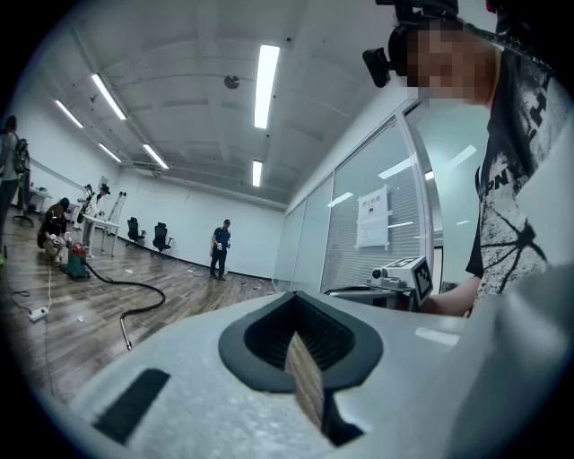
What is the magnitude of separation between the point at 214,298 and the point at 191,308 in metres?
0.651

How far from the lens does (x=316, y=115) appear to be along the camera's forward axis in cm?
211.2

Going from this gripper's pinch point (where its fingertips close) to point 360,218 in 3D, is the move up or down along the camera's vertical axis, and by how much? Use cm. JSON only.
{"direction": "up", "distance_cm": 15.1}

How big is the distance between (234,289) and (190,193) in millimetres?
3881

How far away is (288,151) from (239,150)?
4.868 feet

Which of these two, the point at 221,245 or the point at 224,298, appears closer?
the point at 224,298

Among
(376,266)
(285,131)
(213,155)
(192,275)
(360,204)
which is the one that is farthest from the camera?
(213,155)

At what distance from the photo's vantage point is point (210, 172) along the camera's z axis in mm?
3971

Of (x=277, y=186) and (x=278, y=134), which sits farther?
(x=277, y=186)

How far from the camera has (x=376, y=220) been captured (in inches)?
38.27

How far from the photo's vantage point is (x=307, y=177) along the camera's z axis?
3138 millimetres

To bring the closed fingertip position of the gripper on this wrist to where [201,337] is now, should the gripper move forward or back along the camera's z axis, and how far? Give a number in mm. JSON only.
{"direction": "back", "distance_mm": 59}

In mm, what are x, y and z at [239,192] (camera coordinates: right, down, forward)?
(-1809, -1278, 4468)

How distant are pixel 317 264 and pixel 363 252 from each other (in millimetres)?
806

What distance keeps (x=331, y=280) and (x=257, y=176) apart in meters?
2.957

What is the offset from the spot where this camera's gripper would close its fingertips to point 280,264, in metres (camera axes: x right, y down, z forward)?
(-0.355, 1.003, 3.805)

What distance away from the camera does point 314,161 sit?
2.860 metres

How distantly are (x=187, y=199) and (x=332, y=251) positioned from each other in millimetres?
5240

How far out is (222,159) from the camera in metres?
3.913

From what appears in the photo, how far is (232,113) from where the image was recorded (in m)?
2.336

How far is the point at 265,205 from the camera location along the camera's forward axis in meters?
5.069

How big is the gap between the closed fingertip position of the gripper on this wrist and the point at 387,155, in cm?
131.0

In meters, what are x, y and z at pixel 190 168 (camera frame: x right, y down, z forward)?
(-3.296, -1.956, 3.618)

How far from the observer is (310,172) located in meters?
2.938

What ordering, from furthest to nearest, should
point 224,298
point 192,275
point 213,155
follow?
point 213,155, point 192,275, point 224,298

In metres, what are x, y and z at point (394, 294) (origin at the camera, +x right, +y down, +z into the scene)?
(0.152, 0.098, 0.164)

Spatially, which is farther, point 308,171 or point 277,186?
point 277,186
